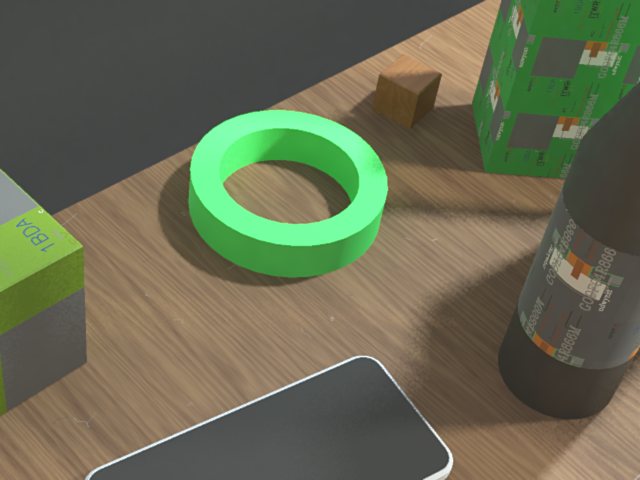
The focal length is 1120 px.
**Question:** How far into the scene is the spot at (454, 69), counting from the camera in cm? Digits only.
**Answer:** 72.8

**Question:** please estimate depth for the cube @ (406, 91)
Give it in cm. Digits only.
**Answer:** 66.3

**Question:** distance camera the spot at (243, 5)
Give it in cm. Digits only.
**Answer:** 196.4

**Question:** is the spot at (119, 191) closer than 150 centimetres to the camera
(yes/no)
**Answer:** Yes.

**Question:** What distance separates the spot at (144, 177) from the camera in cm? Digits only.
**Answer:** 62.0

